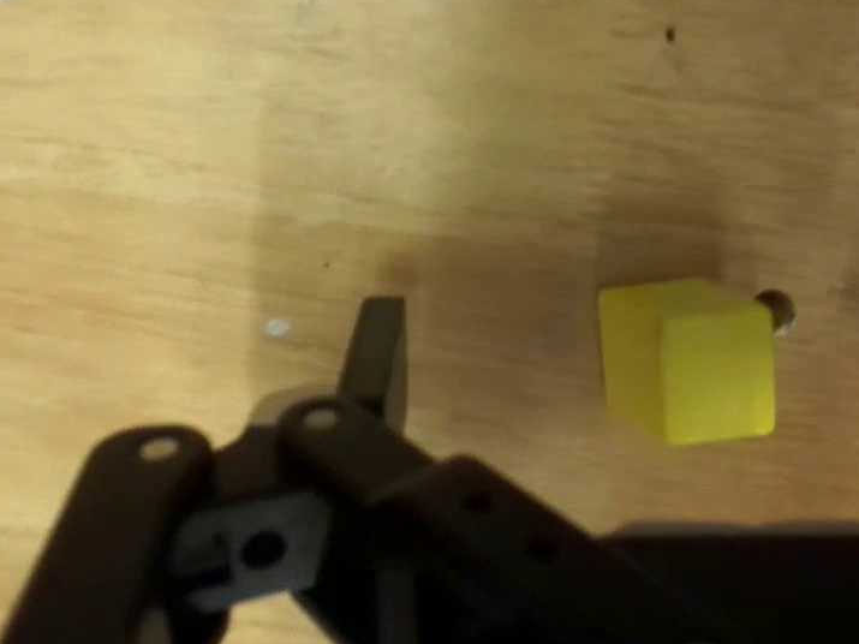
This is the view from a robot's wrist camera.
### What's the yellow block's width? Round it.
roughly 3 centimeters

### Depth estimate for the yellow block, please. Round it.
roughly 16 centimeters

